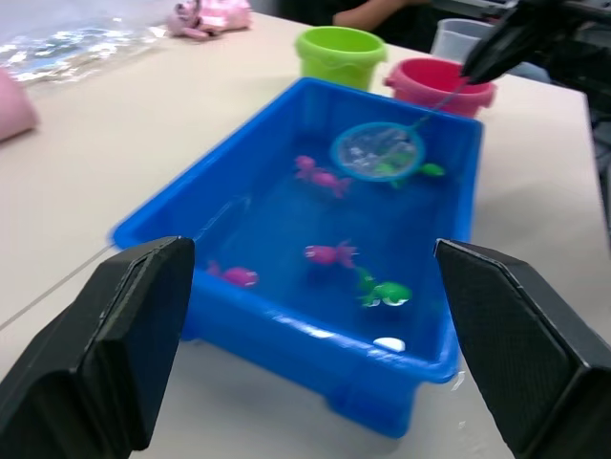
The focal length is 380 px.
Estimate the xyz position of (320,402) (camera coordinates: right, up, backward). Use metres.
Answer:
(0.011, -0.102, -0.221)

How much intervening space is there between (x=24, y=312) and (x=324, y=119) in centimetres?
32.1

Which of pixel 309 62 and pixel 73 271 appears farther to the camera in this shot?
pixel 309 62

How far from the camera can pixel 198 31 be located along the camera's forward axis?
2.314 ft

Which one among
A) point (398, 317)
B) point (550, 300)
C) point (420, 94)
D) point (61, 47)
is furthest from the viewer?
point (61, 47)

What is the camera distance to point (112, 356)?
59 mm

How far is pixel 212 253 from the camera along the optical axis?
286 millimetres

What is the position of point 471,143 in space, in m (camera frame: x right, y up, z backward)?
(0.149, 0.075, -0.328)

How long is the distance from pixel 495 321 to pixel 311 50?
47.1 cm

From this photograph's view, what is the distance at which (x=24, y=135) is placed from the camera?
44.4cm

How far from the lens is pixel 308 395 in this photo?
0.223 m

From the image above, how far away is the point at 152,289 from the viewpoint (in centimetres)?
6.9

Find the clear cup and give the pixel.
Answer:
(456,35)

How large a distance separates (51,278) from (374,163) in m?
0.274

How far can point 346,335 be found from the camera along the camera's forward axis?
177 millimetres

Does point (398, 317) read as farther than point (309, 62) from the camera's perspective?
No

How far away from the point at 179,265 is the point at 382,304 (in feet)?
0.633

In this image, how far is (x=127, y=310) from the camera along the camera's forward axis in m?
0.062
